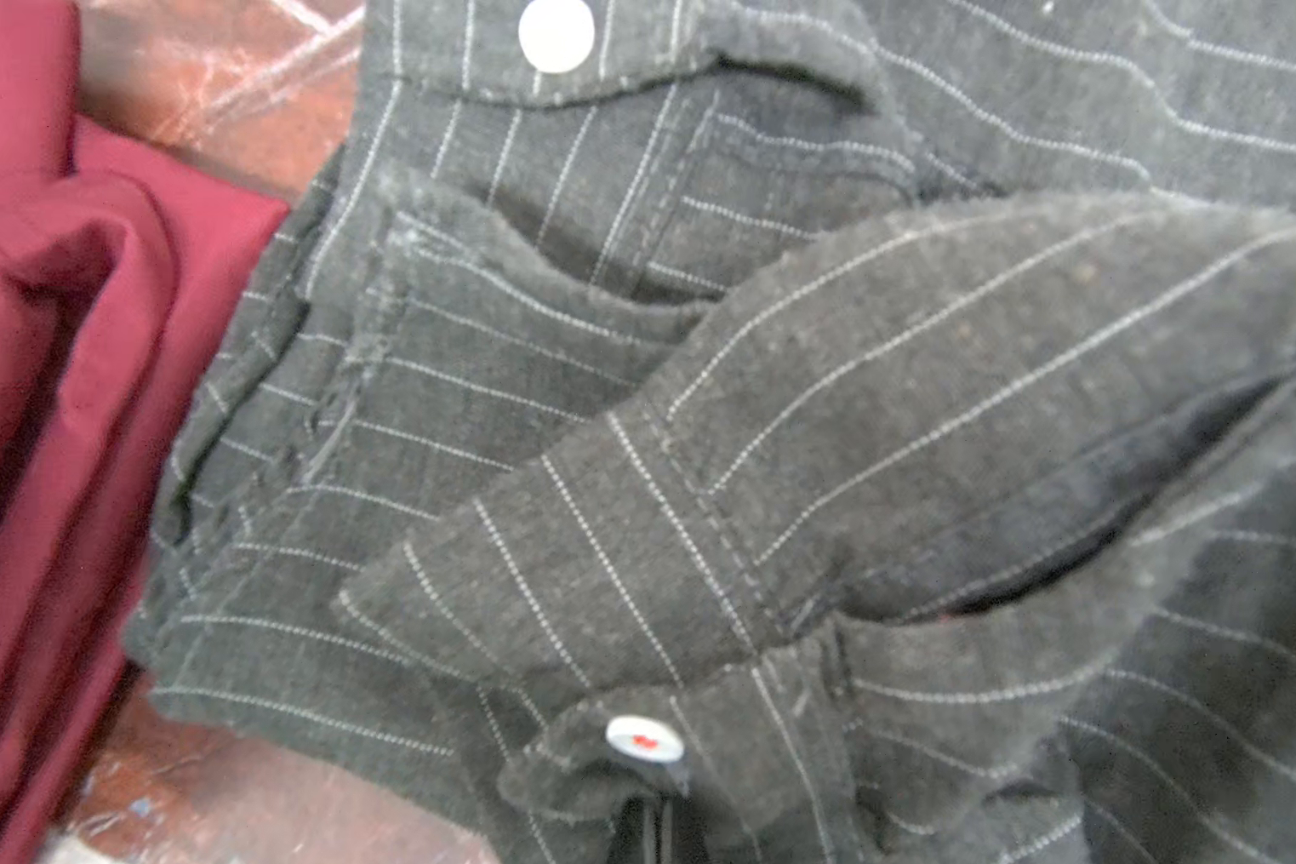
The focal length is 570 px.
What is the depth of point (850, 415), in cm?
7.4
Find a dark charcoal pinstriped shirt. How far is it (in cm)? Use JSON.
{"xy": [764, 431], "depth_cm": 7.8}
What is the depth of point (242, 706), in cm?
9.4
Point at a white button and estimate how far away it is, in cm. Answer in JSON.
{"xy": [555, 54], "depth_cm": 8.7}
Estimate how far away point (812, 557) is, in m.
0.08
